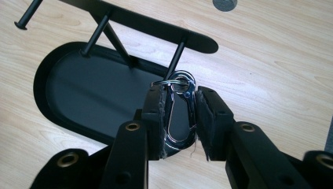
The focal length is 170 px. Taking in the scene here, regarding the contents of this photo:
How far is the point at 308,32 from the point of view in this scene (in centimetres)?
32.4

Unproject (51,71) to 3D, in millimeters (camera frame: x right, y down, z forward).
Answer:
(-220, -44, 325)

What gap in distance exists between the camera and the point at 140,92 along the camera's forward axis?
0.31m

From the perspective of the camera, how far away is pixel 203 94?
0.10m

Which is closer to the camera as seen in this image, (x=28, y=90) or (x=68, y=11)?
(x=28, y=90)

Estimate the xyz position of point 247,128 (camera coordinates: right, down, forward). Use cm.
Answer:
(3.5, 1.5, 7.3)

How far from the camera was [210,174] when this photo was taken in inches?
11.35

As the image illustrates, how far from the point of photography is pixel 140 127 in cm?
7.3

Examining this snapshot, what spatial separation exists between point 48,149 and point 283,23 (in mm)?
502

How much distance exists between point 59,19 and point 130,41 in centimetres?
16.1

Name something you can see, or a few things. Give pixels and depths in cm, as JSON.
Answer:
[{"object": "black rack", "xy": [157, 30], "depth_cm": 13.1}, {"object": "oval tray", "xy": [55, 74], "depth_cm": 32.6}, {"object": "silver carabiner", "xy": [178, 118], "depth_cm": 30.3}]

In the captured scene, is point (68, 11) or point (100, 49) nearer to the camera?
point (100, 49)

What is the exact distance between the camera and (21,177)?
300 millimetres

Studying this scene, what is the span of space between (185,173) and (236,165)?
0.24 m

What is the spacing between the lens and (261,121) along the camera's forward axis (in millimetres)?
300

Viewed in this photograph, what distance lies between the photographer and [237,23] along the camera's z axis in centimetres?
33.3

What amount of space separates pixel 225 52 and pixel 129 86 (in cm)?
19.3

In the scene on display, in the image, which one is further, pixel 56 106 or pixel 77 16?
pixel 77 16
